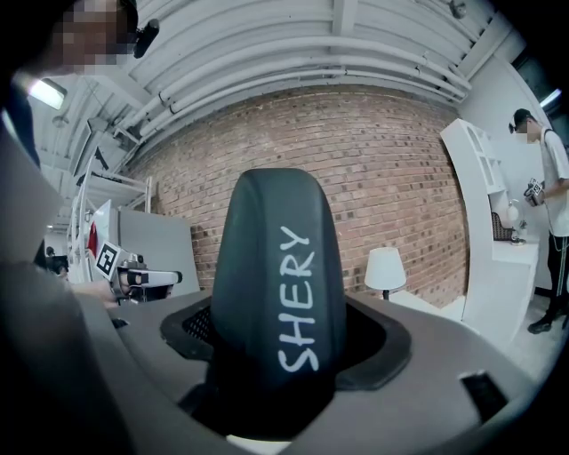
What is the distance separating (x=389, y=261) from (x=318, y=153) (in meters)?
0.790

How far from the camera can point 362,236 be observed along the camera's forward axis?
30.93 inches

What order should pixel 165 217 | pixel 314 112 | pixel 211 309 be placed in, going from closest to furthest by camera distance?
pixel 211 309
pixel 165 217
pixel 314 112

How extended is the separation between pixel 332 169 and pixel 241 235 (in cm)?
91.6

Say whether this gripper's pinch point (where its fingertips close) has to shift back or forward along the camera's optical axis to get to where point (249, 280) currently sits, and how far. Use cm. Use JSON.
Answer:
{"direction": "back", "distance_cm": 4.8}

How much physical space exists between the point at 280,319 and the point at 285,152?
0.993 m

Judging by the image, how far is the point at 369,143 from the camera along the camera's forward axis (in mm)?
809

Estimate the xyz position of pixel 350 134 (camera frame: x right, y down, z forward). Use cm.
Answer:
(48.7, -67.8, 82.9)

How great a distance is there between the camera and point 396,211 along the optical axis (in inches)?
30.10

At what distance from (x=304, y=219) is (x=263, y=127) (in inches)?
45.37

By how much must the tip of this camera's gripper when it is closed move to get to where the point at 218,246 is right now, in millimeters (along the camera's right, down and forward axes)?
(-469, 97, 782)

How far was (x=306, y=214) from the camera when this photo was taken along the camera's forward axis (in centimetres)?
7.0

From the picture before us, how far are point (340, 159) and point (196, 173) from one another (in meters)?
1.120

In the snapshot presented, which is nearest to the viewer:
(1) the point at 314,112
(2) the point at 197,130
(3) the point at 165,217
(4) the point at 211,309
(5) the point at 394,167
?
(4) the point at 211,309

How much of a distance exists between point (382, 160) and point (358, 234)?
0.581 meters

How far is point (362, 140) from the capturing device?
0.816 metres

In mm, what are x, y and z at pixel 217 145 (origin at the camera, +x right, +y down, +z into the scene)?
(-564, -668, 948)

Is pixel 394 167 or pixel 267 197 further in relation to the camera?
pixel 394 167

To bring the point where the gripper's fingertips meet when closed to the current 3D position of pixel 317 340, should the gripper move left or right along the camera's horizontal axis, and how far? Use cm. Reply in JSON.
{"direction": "right", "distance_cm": 2.1}

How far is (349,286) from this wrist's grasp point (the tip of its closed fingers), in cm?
86.0

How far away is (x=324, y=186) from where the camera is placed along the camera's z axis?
2.728 ft

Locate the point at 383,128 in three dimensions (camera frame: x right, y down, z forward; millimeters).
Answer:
(798, -789, 800)

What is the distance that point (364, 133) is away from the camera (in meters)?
0.817

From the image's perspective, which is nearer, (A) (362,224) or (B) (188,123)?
(A) (362,224)

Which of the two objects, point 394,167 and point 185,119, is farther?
point 185,119

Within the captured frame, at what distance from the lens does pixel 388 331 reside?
0.042m

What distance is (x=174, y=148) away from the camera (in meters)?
1.019
